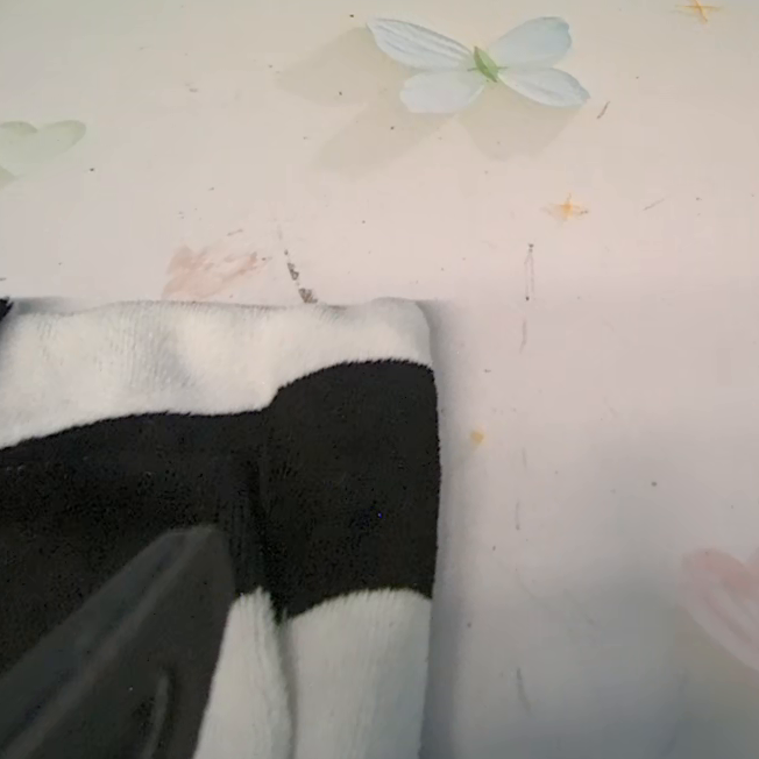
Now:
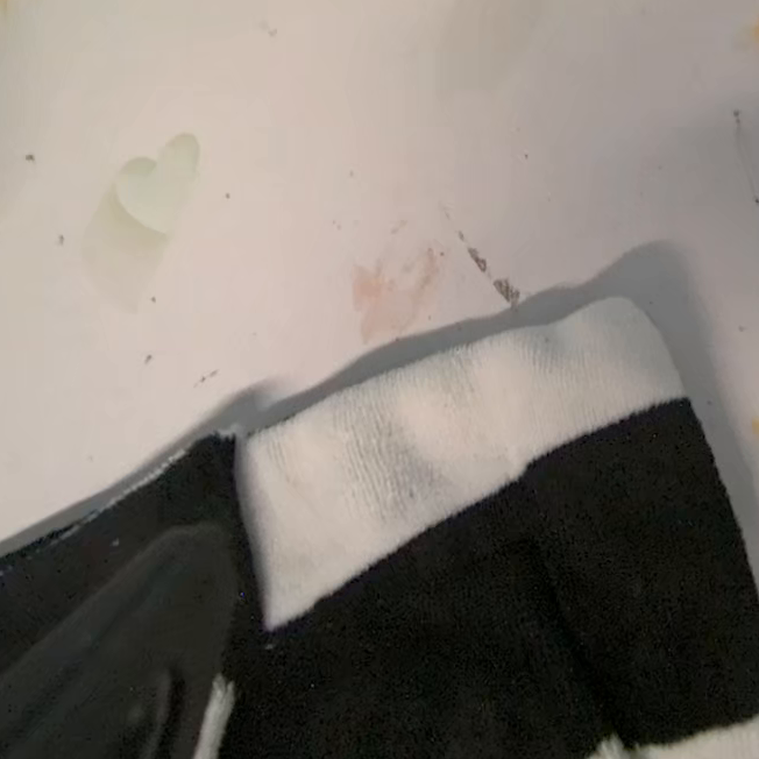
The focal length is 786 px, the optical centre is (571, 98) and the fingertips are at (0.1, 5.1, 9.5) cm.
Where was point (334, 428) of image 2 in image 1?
[116, 318]
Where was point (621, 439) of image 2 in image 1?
[371, 373]
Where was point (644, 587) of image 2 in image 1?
[345, 481]
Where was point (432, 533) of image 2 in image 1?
[166, 417]
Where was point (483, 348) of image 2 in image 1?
[277, 312]
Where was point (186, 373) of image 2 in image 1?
out of view
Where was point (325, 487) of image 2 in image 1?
[81, 356]
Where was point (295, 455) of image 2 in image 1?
[61, 333]
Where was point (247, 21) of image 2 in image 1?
[173, 78]
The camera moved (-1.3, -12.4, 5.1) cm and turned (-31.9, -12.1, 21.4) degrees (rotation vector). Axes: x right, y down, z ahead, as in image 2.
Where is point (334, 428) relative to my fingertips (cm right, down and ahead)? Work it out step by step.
In image 1: (116, 318)
Lens distortion: small
With the camera's turn undone = (116, 318) rotated by (31.9, 12.1, -21.4) degrees = (348, -16)
Shift in y = -16 - 428 = -444 px
Pixels from centre = -16 - 98 = -114 px
Depth = (focal length × move down - pixels from centre × move ahead) / shift = (786 × (-12.4) - (-114) × 5.1) / (-444) = (-9746.4 - (-581.4)) / (-444) = -9165 / (-444) = 20.6 cm
Right of the camera ≈ -6.3 cm
Down from the camera ≈ 8.1 cm
Offset = (right, down, depth) - fingertips = (-6.3, 8.1, 20.6) - (0.1, 5.1, 9.5) = (-6.4, 3.0, 11.1) cm
Between the fingers? no
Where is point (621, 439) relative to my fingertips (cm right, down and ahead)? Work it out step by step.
In image 1: (371, 373)
Lens distortion: small
With the camera's turn undone = (371, 373) rotated by (31.9, 12.1, -21.4) degrees = (573, -51)
Shift in y = -51 - 439 = -490 px
Pixels from centre = -51 - 98 = -149 px
Depth = (focal length × move down - pixels from centre × move ahead) / shift = (786 × (-12.4) - (-149) × 5.1) / (-490) = (-9746.4 - (-759.9)) / (-490) = -8986.5 / (-490) = 18.3 cm
Right of the camera ≈ 1.1 cm
Down from the camera ≈ 7.4 cm
Offset = (right, down, depth) - fingertips = (1.1, 7.4, 18.3) - (0.1, 5.1, 9.5) = (1.0, 2.3, 8.8) cm
Between the fingers? no
